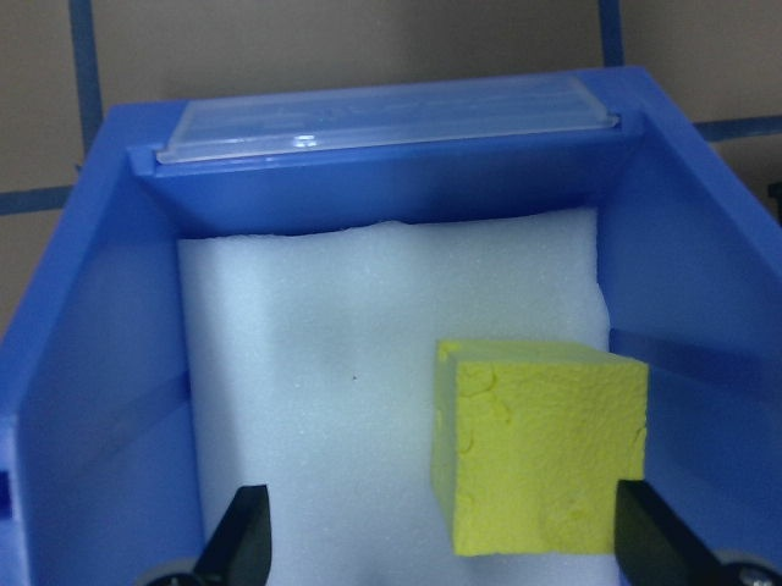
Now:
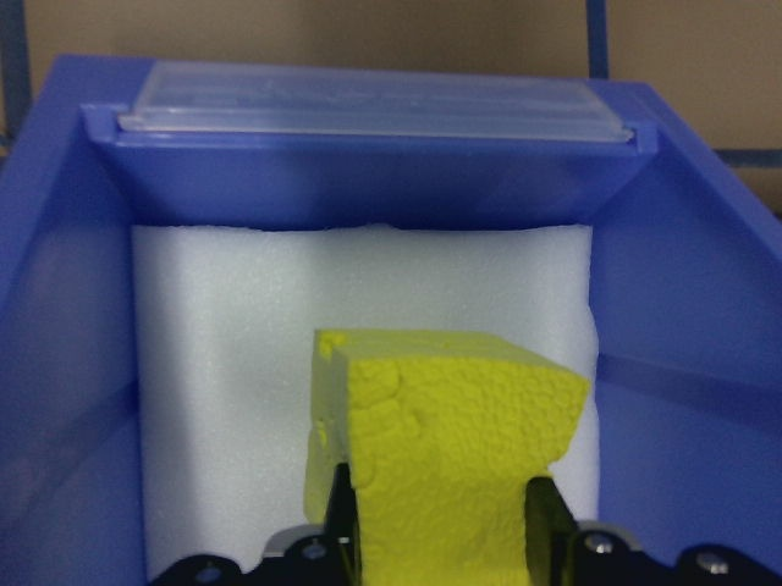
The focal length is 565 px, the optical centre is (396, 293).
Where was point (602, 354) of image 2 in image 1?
[614, 329]
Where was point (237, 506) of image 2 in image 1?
[279, 477]
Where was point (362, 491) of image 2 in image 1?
moved
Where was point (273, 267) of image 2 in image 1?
[296, 267]
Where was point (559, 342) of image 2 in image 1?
[569, 321]
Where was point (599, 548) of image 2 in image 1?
on the gripper
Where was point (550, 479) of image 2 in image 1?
on the gripper
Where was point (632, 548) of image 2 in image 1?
on the gripper
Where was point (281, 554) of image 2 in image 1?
on the gripper
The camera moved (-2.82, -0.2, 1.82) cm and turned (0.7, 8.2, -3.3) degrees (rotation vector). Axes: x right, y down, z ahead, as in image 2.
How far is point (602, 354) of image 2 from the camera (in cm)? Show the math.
Match in image 1: (614, 329)
Lens distortion: small
With the camera's turn undone = (614, 329) rotated by (-0.7, -8.2, 3.3) degrees = (523, 344)
Disparity in x = 523 - 602 = -79 px
Pixels from centre = 523 - 396 = 127 px
Depth = (focal length × move right - pixels from centre × move ahead) / disparity = (565 × (-2.82) - 127 × 1.82) / (-79) = (-1593.3 - 231.14) / (-79) = -1824.44 / (-79) = 23.1 cm
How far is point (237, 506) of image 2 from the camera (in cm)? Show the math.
Match in image 1: (279, 477)
Lens distortion: small
With the camera's turn undone = (279, 477) rotated by (-0.7, -8.2, 3.3) degrees = (180, 483)
Disparity in x = 180 - 237 = -57 px
Pixels from centre = 180 - 396 = -216 px
Depth = (focal length × move right - pixels from centre × move ahead) / disparity = (565 × (-2.82) - (-216) × 1.82) / (-57) = (-1593.3 - (-393.12)) / (-57) = -1200.18 / (-57) = 21.1 cm
